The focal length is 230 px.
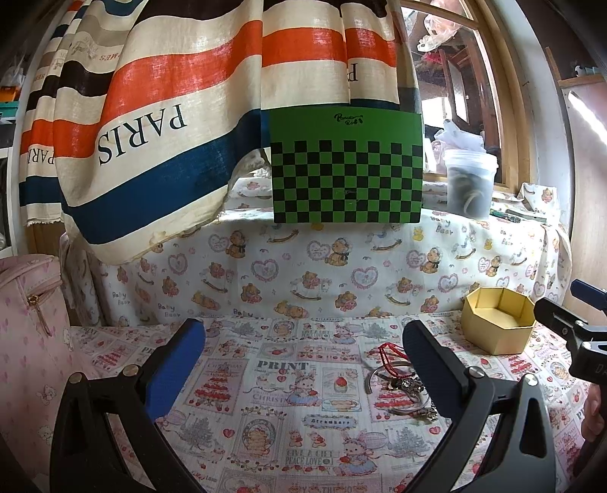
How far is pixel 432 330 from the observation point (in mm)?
266

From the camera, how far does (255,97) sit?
0.221m

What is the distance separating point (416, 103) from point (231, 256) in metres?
0.327

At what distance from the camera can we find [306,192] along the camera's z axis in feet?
0.809

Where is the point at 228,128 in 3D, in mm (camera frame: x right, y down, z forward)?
(-95, -161, 260)

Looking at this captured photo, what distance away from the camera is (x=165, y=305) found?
0.320 m

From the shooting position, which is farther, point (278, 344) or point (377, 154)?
point (278, 344)

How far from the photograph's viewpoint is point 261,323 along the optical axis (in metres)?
0.311

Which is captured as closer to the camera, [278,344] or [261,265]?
[278,344]

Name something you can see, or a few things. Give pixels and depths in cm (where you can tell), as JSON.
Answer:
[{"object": "pink bag", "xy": [27, 322]}, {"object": "striped curtain", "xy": [170, 113], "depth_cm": 21.2}, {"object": "gold hexagonal box", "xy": [497, 328]}, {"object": "green checkered box", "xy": [347, 167], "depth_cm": 23.3}]

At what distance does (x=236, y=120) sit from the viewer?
246 millimetres

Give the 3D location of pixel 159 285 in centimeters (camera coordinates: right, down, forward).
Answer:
(-22.1, 5.0, 31.2)

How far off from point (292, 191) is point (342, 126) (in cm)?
8.9

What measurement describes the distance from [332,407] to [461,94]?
1261mm

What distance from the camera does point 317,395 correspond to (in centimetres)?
18.5

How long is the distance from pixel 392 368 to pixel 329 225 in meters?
0.181

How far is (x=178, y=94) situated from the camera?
0.208 meters

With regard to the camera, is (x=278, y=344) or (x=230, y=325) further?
(x=230, y=325)
